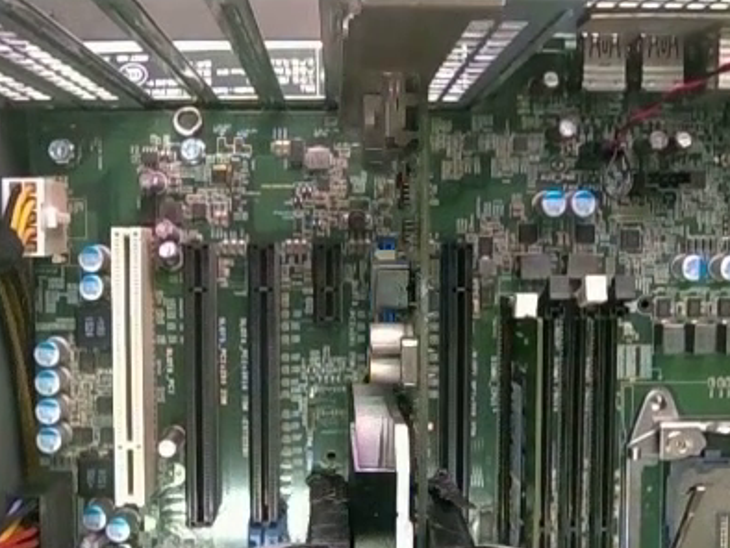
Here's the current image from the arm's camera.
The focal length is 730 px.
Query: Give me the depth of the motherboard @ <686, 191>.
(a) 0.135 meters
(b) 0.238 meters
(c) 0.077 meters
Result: b
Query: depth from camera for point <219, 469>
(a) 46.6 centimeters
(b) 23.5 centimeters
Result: b
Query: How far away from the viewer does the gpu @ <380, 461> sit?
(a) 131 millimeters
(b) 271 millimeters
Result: a
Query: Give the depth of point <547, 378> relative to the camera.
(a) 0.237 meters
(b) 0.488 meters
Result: a
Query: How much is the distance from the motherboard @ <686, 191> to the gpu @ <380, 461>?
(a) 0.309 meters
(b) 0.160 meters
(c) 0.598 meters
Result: b
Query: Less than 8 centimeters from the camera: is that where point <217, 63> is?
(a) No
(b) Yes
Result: a
